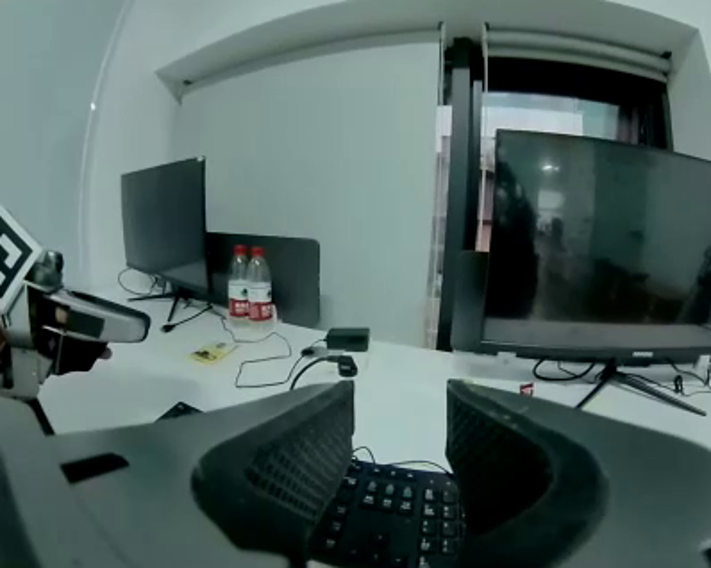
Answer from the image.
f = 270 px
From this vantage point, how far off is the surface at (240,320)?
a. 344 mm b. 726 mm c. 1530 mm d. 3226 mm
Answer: b
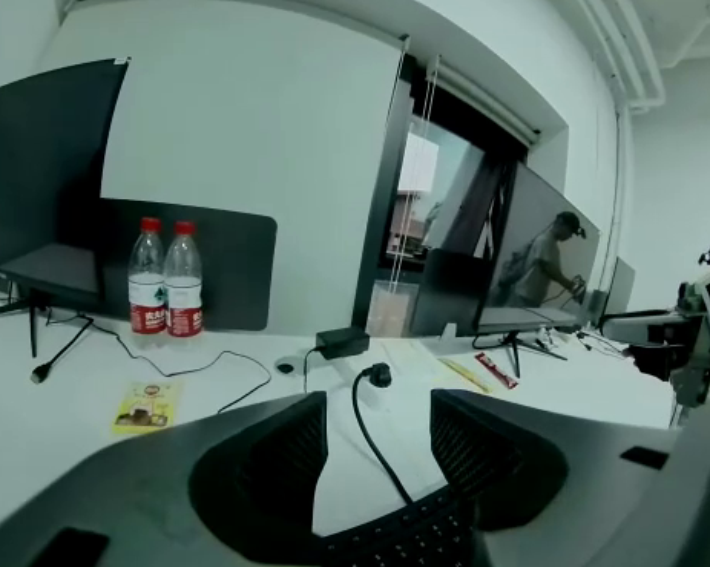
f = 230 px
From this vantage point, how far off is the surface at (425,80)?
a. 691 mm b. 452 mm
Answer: a
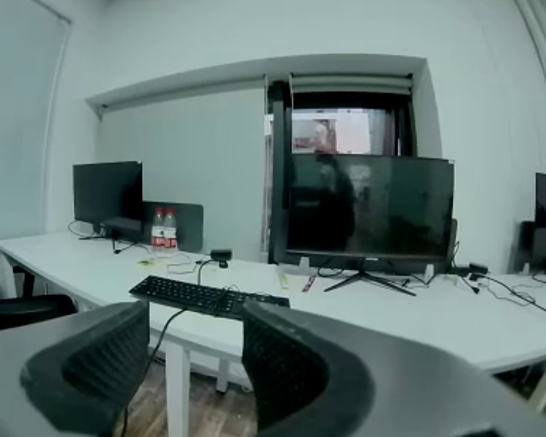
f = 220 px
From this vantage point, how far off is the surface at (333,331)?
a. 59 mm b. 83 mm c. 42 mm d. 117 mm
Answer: b
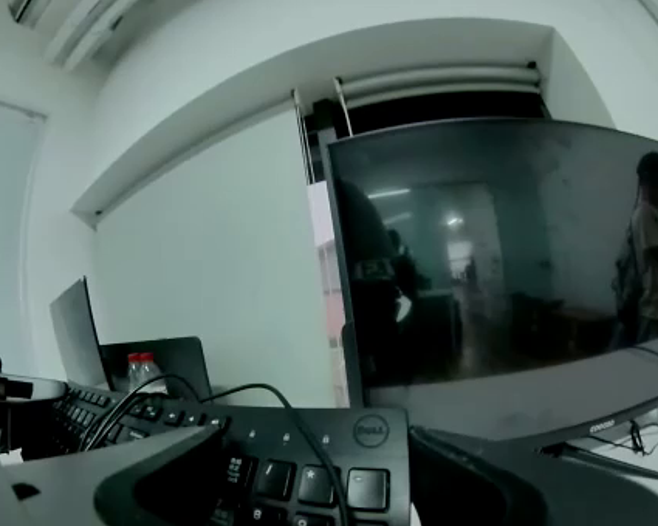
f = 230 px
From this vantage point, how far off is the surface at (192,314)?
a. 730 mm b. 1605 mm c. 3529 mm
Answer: a
